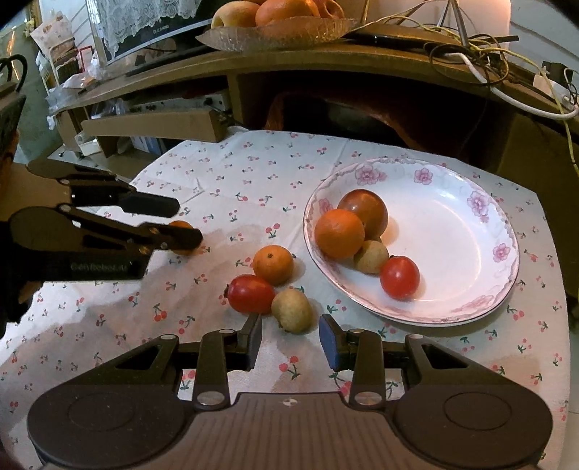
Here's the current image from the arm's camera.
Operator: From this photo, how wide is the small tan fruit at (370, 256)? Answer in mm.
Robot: 20mm
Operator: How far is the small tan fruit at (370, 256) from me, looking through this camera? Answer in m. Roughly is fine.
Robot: 0.18m
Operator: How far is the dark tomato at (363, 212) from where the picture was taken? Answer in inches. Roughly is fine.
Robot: 8in
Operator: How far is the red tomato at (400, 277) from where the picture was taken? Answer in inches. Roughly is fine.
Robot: 7in
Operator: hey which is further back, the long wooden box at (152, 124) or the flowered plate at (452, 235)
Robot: The long wooden box
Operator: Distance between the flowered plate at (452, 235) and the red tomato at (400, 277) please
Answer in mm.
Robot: 88mm
